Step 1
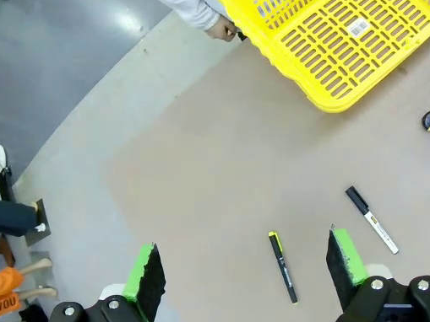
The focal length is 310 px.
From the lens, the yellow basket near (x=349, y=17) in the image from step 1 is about 468 mm away.
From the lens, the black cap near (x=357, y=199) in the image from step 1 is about 444 mm away.
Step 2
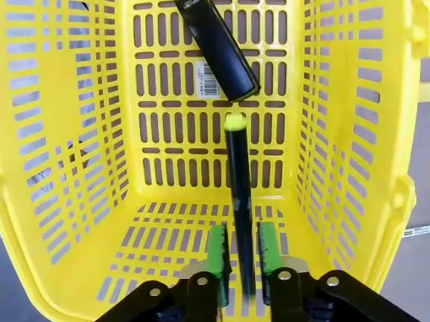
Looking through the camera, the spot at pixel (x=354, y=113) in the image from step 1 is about 464 mm away.
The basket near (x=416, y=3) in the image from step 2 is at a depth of 107 mm.
